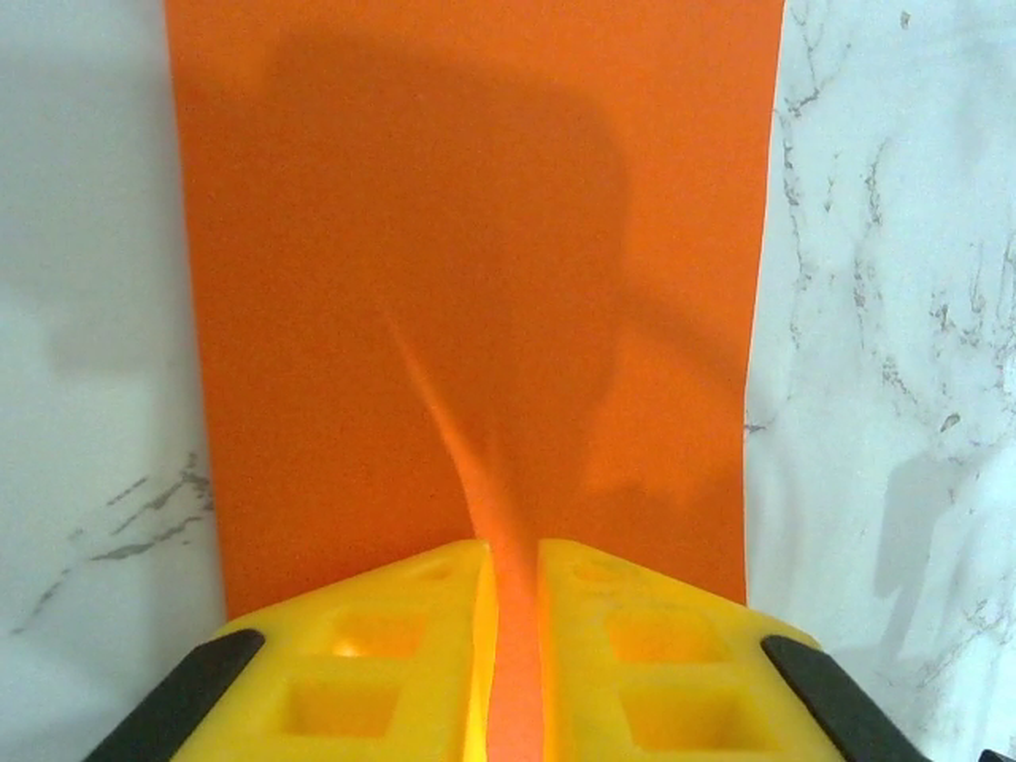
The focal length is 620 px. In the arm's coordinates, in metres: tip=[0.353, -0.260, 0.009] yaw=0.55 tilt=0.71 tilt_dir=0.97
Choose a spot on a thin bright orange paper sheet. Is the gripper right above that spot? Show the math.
Thin bright orange paper sheet: pixel (477, 238)
Where the gripper would land: (512, 572)
Offset right in the image: about -0.006 m
Offset up in the image: about 0.051 m
Image right, in the arm's axes = (cos(yaw), sin(yaw)) = (cos(0.55), sin(0.55)) = (0.853, 0.523)
Image up, in the arm's axes = (-sin(yaw), cos(yaw)) = (-0.523, 0.853)
Move = offset right * image right + offset up * image up = -0.006 * (0.853, 0.523) + 0.051 * (-0.523, 0.853) = (-0.032, 0.040) m
New position = tip + move = (0.353, -0.260) + (-0.032, 0.040) = (0.321, -0.220) m
Distance to move = sqrt((-0.032)^2 + 0.040^2) = 0.051 m
Lined up (within 0.02 m)? 0.051 >= 0.02, so no
